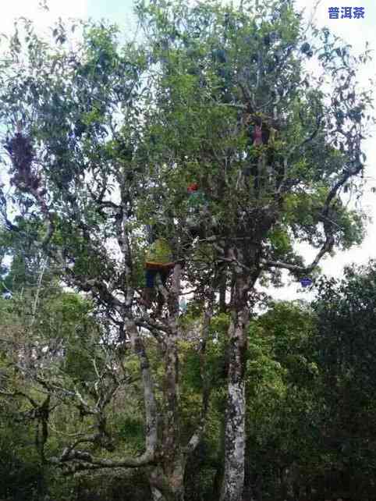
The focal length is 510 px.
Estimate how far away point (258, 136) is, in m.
9.91
